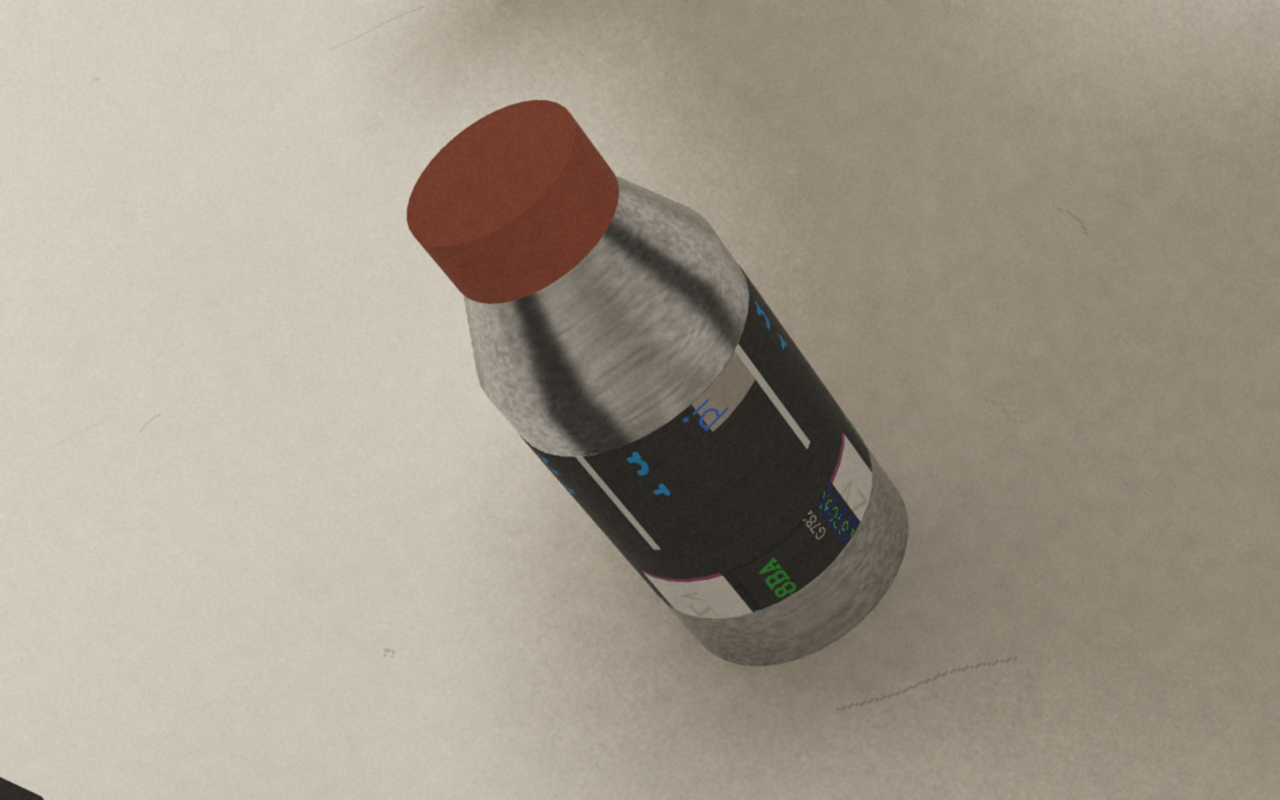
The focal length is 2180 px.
[INFO] d(the surface at (801, 494), the bottle seen at (659, 388)): 3.7 cm
[INFO] depth to the bottle seen at (659, 388): 33.1 cm
[INFO] the surface at (801, 494) camera distance: 35.4 cm
[INFO] the surface at (984, 789) depth (from camera): 33.7 cm
[INFO] distance camera to the surface at (700, 515): 34.8 cm
